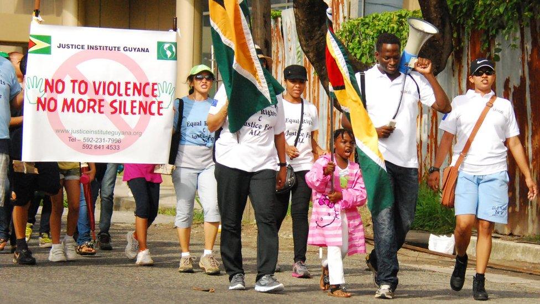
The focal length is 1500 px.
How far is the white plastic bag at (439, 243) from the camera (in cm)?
1696.7
